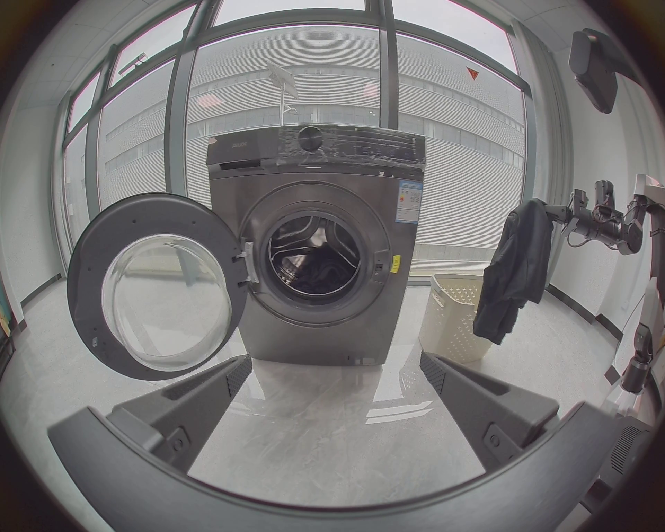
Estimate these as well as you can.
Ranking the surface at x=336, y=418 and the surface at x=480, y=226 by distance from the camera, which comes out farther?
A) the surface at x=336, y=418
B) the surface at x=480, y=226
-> B
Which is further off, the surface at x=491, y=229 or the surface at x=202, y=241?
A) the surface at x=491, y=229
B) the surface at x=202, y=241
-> A
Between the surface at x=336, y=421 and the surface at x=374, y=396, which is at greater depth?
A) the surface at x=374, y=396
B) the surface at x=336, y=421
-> A
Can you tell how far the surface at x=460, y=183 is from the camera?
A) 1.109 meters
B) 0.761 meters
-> A
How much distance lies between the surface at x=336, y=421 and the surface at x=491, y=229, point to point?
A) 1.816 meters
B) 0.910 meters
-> A
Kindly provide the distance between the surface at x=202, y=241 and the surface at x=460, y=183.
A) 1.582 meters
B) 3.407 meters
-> A
